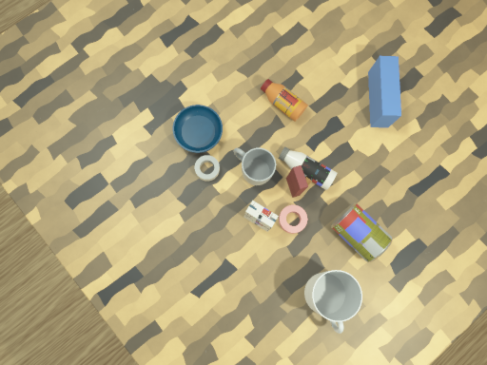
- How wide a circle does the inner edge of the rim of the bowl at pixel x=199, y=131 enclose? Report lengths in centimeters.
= 10.3
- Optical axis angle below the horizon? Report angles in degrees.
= 78
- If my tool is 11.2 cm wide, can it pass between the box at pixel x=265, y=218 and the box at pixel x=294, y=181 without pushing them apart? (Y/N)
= N
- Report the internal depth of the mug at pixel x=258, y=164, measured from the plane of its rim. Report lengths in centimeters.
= 6.7
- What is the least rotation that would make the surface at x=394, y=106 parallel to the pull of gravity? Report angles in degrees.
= 90
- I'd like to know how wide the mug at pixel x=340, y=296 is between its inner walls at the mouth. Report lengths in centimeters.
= 9.2
